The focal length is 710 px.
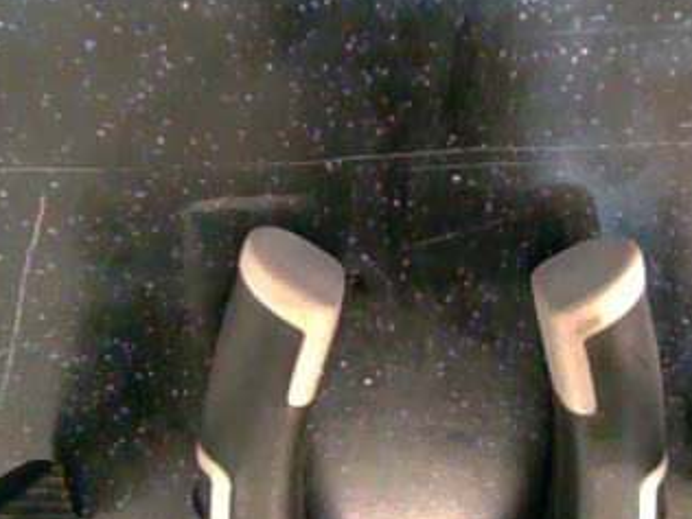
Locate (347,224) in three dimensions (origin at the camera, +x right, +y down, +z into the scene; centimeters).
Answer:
(0.0, -0.4, 8.8)

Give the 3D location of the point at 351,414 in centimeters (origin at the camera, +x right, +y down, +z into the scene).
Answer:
(0.1, 2.1, 9.6)

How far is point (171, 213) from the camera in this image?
0.089 metres

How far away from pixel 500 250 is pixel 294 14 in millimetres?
38

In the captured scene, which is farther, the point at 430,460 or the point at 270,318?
the point at 430,460

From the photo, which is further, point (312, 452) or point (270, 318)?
point (312, 452)

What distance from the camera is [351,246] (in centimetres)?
8.9

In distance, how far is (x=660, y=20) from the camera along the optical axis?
8.0 centimetres

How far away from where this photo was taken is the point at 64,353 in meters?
0.095

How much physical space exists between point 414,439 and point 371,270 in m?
0.025

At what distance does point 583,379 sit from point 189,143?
53mm

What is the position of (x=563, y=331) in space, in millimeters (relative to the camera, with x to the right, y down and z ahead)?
(24, 8, 76)

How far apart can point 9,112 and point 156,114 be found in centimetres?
1.7

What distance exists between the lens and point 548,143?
8.4 cm

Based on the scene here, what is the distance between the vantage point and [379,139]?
0.278ft

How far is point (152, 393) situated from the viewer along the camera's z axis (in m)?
0.097

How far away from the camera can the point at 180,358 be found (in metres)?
0.095

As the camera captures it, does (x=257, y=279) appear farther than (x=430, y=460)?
No

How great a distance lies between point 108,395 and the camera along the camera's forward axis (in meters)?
0.097

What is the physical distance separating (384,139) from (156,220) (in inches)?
1.17
